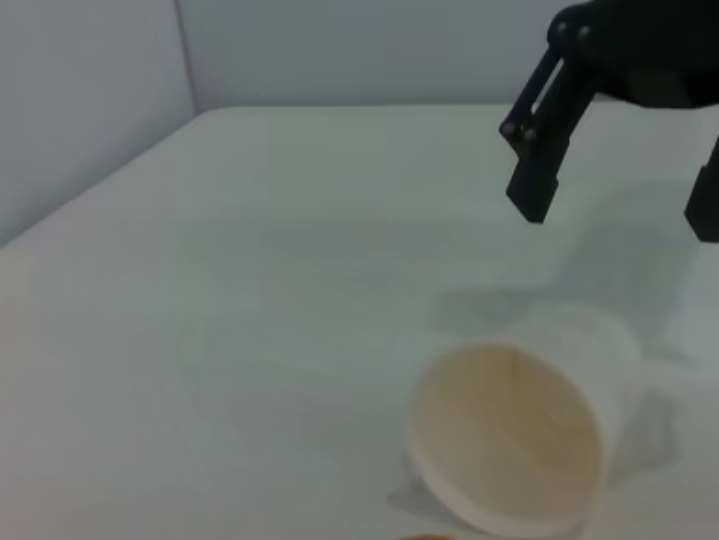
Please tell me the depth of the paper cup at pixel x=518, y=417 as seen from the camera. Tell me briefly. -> About 431 millimeters from the camera.
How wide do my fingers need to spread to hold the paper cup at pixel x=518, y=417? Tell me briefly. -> My estimate is 75 millimeters.
